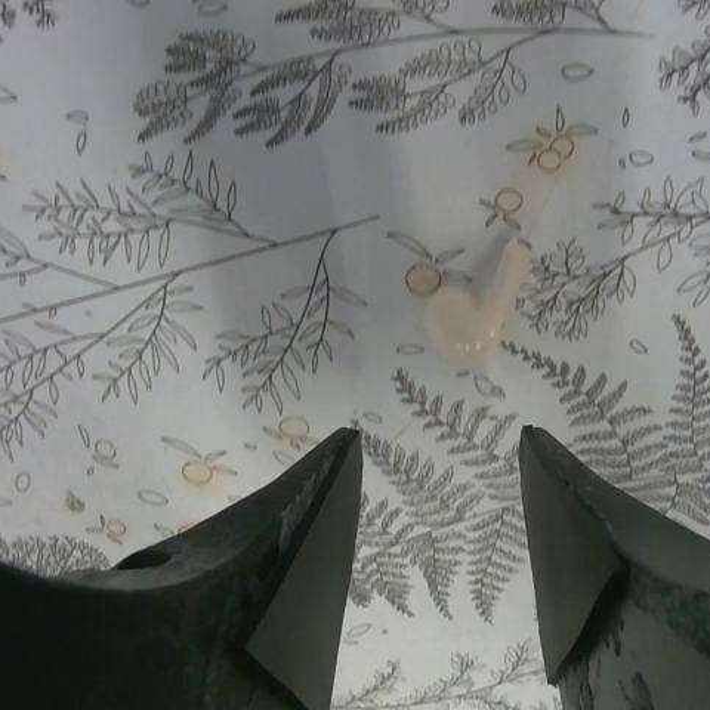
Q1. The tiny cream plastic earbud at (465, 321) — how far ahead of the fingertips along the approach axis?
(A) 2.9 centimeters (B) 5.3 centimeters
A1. (A) 2.9 centimeters

